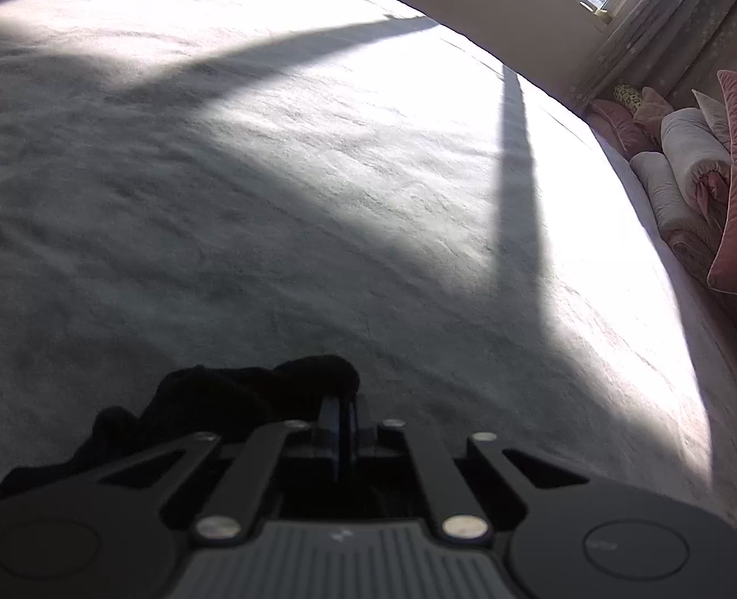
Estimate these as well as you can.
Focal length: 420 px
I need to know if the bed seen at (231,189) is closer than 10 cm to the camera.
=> No.
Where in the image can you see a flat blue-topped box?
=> Flat blue-topped box not visible.
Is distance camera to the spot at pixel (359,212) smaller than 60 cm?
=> Yes.
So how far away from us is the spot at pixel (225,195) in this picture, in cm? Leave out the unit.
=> 22.1
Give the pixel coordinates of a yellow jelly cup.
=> Not in the image.
